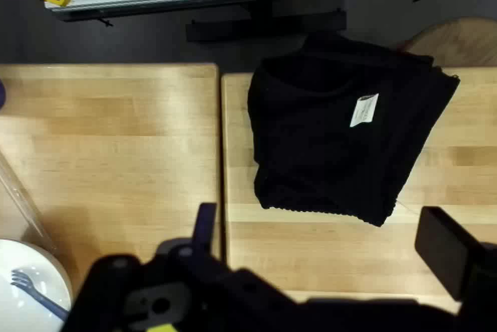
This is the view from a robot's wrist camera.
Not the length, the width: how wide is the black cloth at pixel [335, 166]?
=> roughly 22.4 cm
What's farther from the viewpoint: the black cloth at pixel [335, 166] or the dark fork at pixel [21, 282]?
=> the dark fork
